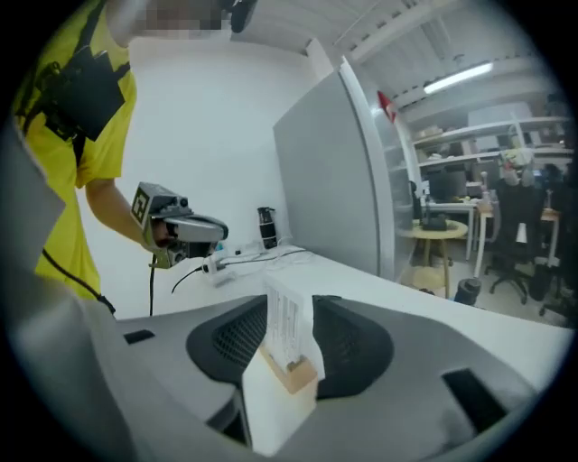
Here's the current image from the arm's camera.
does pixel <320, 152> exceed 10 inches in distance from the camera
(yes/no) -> Yes
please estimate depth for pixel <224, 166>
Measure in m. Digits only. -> 0.712
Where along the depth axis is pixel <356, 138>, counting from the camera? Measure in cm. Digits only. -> 37.0
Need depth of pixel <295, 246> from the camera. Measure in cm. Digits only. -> 72.7
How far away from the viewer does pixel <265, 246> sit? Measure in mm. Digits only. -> 793
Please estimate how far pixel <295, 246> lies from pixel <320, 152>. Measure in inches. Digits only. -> 18.7
